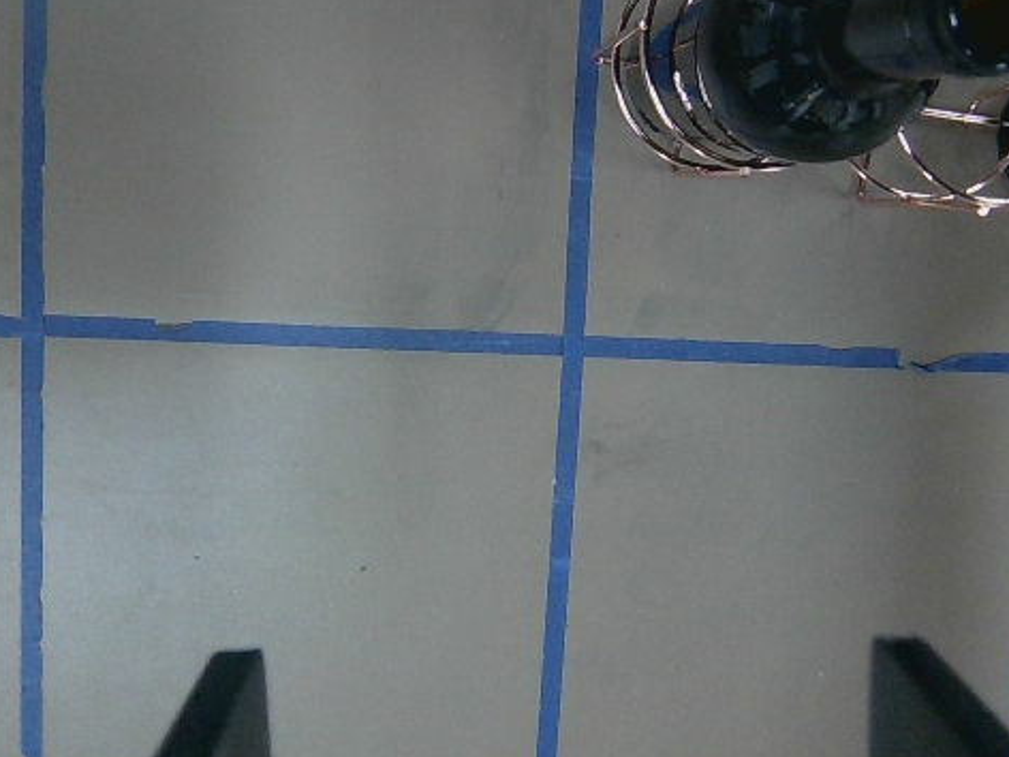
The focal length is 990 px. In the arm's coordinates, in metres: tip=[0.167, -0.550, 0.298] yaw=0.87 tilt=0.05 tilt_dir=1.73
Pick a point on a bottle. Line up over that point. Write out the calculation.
Bottle: pixel (813, 43)
Going straight down, the gripper lands at: (494, 393)
Error right in the image ~ 0.081 m
Error up in the image ~ 0.121 m
Image right, in the arm's axes = (cos(yaw), sin(yaw)) = (cos(0.87), sin(0.87)) = (0.645, 0.764)
Image up, in the arm's axes = (-sin(yaw), cos(yaw)) = (-0.764, 0.645)
Move = error right * image right + error up * image up = 0.081 * (0.645, 0.764) + 0.121 * (-0.764, 0.645) = (-0.040, 0.140) m
New position = tip + move = (0.167, -0.550) + (-0.040, 0.140) = (0.127, -0.410) m
Length of the move = sqrt((-0.040)**2 + 0.140**2) = 0.146 m
Lined up already (within 0.02 m)? 0.146 >= 0.02, so no
